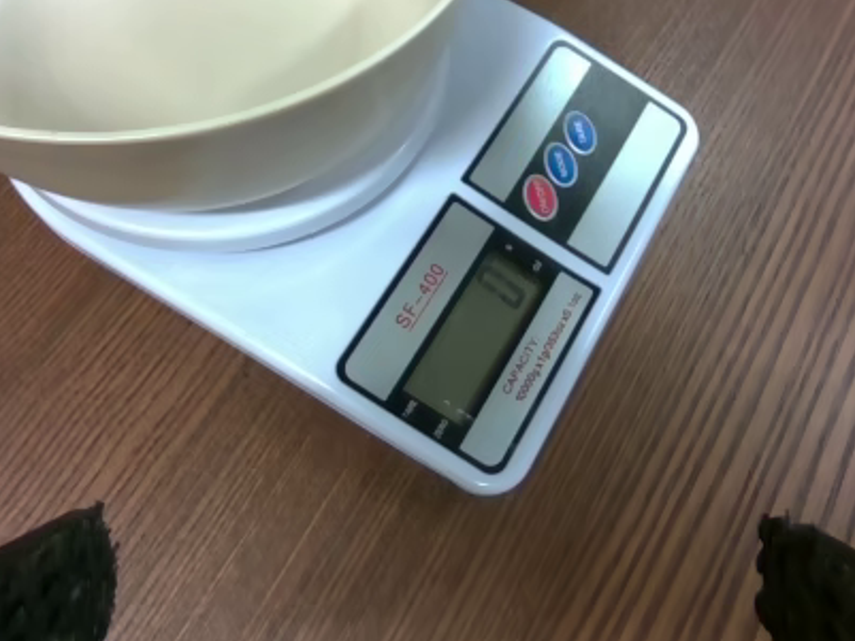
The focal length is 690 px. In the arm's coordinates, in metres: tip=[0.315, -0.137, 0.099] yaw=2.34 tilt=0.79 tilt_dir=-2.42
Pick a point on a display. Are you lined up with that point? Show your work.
Display: at (485, 320)
Going straight down, the gripper lands at: (427, 552)
Gap right in the picture ≈ 0.015 m
Gap up in the picture ≈ 0.066 m
Picture right, in the arm's axes = (cos(yaw), sin(yaw)) = (cos(2.34), sin(2.34)) = (-0.696, 0.718)
Picture up, in the arm's axes = (-sin(yaw), cos(yaw)) = (-0.718, -0.696)
Move = gap right × picture right + gap up × picture up = 0.015 × (-0.696, 0.718) + 0.066 × (-0.718, -0.696) = (-0.058, -0.035) m
New position = tip + move = (0.315, -0.137) + (-0.058, -0.035) = (0.257, -0.172) m
Distance to move = √((-0.058)² + (-0.035)²) = 0.068 m
Lined up (within 0.02 m)? 0.068 ≥ 0.02, so no
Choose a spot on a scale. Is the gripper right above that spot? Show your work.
Scale: at (414, 284)
Going straight down, the gripper lands at: (427, 552)
Gap right in the picture ≈ -0.006 m
Gap up in the picture ≈ 0.076 m
Picture right, in the arm's axes = (cos(yaw), sin(yaw)) = (cos(2.34), sin(2.34)) = (-0.696, 0.718)
Picture up, in the arm's axes = (-sin(yaw), cos(yaw)) = (-0.718, -0.696)
Move = gap right × picture right + gap up × picture up = -0.006 × (-0.696, 0.718) + 0.076 × (-0.718, -0.696) = (-0.050, -0.057) m
New position = tip + move = (0.315, -0.137) + (-0.050, -0.057) = (0.265, -0.194) m
Distance to move = √((-0.050)² + (-0.057)²) = 0.076 m
Lined up (within 0.02 m)? 0.076 ≥ 0.02, so no
